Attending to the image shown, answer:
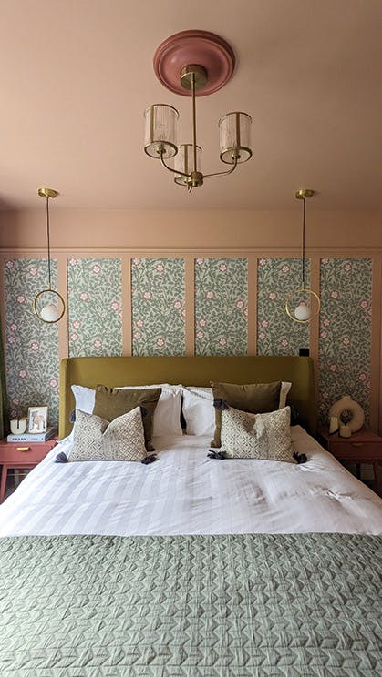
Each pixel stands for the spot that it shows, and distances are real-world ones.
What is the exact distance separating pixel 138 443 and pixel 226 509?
0.79 m

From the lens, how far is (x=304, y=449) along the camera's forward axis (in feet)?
7.79

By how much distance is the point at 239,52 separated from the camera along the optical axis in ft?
4.18

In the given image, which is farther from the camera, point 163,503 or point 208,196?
point 208,196

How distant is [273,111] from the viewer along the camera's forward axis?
1.63m

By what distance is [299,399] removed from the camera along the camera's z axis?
2.97 meters

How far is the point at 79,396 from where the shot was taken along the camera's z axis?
9.08ft

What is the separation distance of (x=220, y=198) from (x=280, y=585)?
8.04 feet

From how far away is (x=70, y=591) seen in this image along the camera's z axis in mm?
1122

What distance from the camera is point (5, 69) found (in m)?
1.38

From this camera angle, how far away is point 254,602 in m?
1.07

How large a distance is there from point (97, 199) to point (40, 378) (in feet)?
4.97

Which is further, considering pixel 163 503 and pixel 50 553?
pixel 163 503

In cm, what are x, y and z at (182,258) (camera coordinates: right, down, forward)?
(-7, -66, 306)

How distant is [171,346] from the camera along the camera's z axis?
10.2 feet

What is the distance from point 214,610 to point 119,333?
90.1 inches

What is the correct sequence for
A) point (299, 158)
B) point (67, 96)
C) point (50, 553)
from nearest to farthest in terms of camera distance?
point (50, 553)
point (67, 96)
point (299, 158)

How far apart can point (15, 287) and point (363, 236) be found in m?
2.91

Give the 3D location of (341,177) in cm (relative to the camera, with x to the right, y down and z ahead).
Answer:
(98, -105, 239)

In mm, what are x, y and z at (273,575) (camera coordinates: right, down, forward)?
(266, 760, 1180)

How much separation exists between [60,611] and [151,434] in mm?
1529

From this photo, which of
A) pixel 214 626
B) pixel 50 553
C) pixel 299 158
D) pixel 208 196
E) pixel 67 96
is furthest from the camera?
pixel 208 196

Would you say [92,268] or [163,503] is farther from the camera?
[92,268]
